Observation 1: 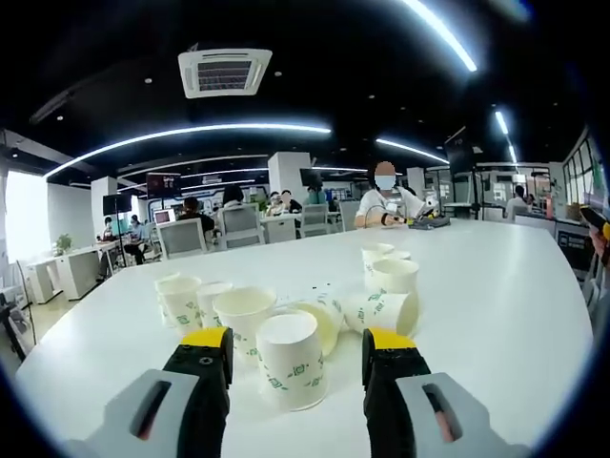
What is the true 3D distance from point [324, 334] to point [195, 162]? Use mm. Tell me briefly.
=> Around 5753 millimeters.
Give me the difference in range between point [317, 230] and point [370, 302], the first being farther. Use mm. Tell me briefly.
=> Around 2816 millimeters, I think.
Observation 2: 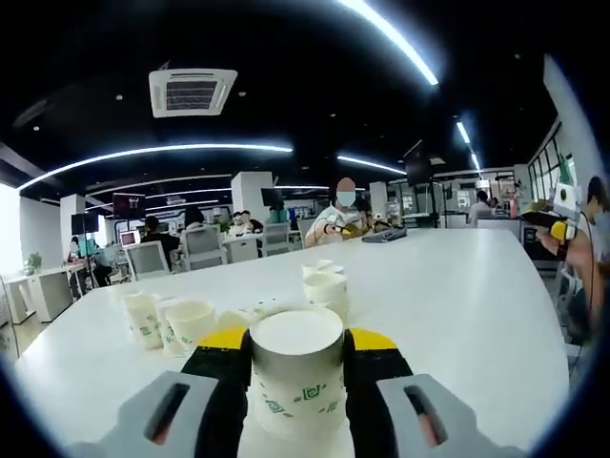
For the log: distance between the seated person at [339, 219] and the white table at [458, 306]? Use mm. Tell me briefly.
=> I'd say 1232 millimeters.
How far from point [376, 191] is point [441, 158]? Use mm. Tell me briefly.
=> 2249 millimeters or so.
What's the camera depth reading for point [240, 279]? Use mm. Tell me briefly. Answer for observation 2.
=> 674 millimeters or so.
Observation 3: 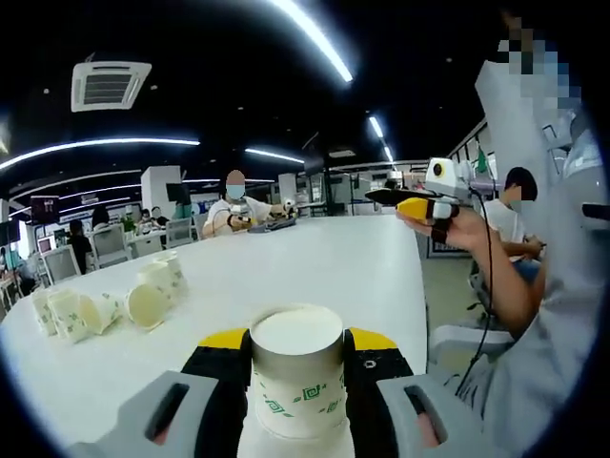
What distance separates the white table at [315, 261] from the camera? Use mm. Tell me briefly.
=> 542 millimeters from the camera.
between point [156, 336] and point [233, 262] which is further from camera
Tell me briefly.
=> Point [233, 262] is further away.
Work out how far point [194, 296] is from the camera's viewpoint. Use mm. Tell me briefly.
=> 369 millimeters from the camera.
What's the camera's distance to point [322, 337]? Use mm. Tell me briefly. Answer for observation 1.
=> 197 millimeters, roughly.
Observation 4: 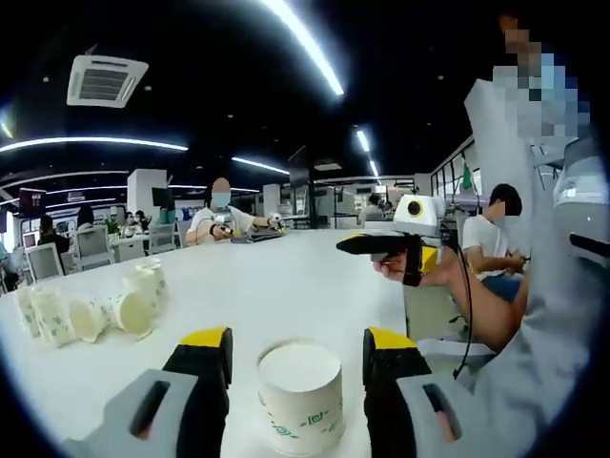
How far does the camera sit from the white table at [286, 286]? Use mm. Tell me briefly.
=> Depth: 466 millimeters.
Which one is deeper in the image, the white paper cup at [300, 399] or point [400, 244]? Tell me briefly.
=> Farther: point [400, 244]
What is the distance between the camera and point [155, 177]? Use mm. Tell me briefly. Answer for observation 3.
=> It's 4301 millimeters away.
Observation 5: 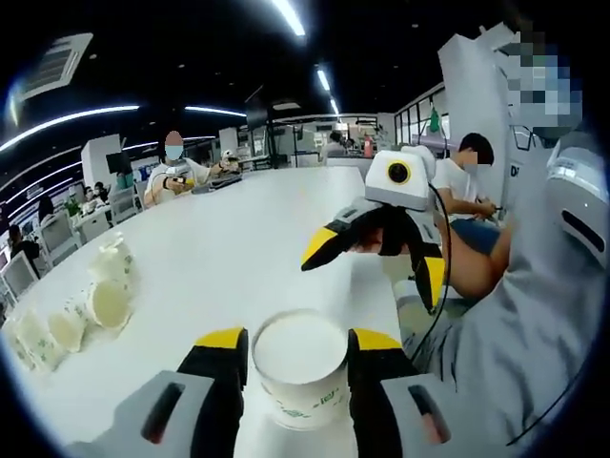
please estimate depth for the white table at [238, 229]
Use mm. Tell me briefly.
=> Close to 481 millimeters.
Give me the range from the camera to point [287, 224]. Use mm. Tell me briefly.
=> Roughly 481 millimeters from the viewpoint.
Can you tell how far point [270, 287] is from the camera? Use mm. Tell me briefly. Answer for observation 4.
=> Close to 466 millimeters.
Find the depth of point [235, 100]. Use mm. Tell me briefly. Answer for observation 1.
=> It's 2494 millimeters away.
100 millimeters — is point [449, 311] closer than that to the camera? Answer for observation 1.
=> no
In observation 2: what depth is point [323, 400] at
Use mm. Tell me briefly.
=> Depth: 89 millimeters.
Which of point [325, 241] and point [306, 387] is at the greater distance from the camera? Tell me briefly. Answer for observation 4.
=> That would be point [325, 241].
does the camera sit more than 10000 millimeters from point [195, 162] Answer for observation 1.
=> no
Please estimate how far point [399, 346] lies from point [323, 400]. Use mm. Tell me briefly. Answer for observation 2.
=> My estimate is 197 millimeters.
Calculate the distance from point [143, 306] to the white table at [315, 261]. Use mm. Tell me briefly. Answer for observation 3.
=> Approximately 423 millimeters.
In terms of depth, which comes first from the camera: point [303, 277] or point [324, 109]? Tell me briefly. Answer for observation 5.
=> Point [303, 277] is in front.
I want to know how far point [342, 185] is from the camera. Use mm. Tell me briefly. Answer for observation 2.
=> About 1444 millimeters from the camera.
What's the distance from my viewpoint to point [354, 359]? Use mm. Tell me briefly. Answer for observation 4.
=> It's roughly 207 millimeters from the lens.
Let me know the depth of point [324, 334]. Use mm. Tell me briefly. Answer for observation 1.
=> Depth: 197 millimeters.
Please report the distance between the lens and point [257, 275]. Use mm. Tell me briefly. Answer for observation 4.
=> The camera is 565 millimeters from point [257, 275].
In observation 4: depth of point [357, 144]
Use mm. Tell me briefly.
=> Maybe 4518 millimeters.
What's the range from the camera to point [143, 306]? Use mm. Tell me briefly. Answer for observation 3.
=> I'd estimate 230 millimeters.
